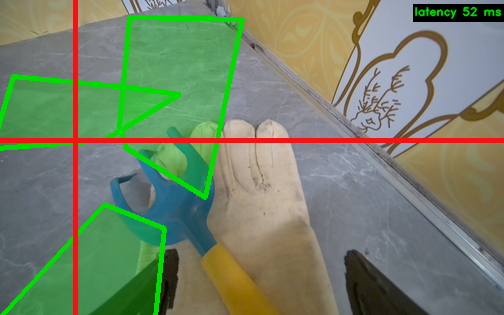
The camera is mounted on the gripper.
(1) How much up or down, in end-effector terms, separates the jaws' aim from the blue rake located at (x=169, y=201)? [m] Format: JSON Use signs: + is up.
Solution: {"up_m": 0.004}
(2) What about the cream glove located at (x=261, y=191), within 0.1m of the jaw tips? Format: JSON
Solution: {"result": true}
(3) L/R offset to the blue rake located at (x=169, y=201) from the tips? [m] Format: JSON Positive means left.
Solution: {"left_m": 0.064}
